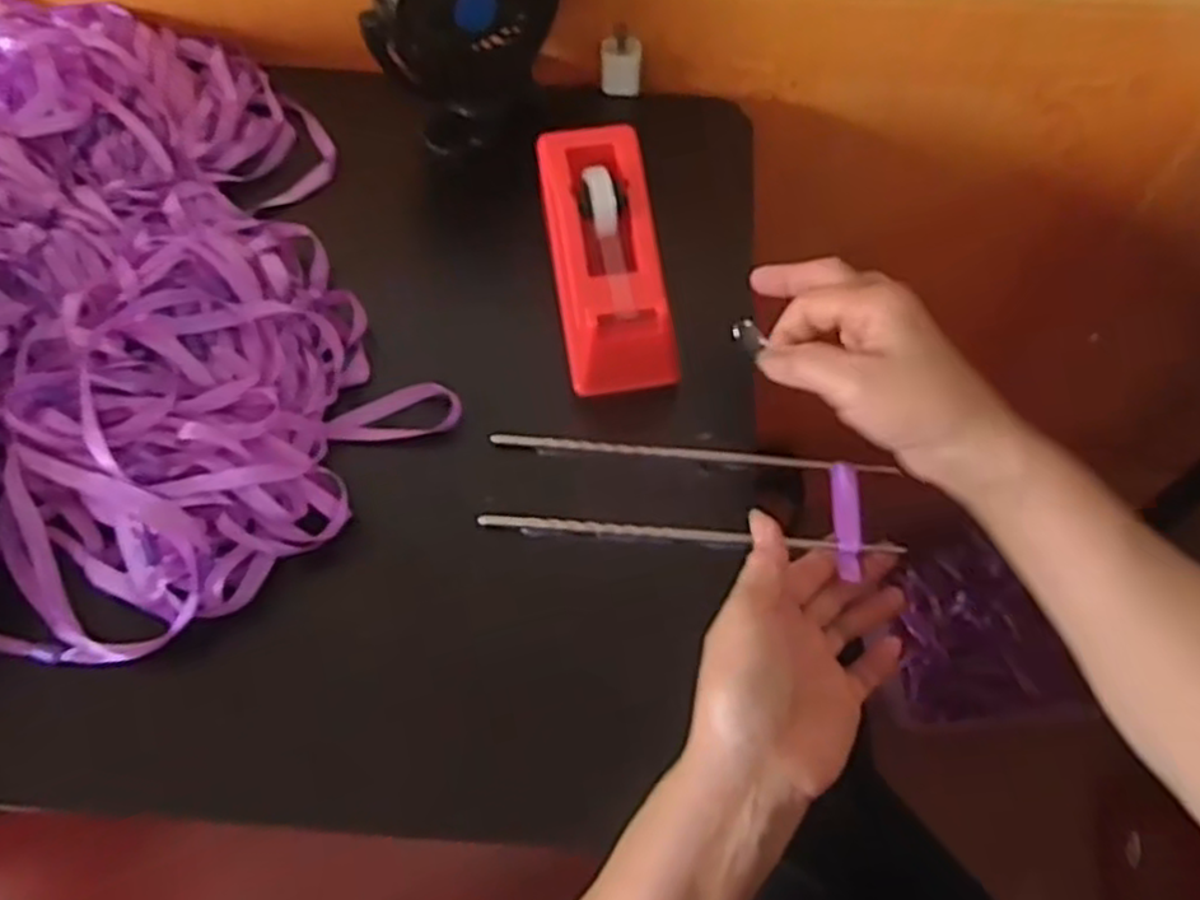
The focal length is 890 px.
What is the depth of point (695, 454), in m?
0.483
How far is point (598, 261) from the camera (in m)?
0.483
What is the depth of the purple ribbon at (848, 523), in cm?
48.0
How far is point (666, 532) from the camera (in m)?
0.469
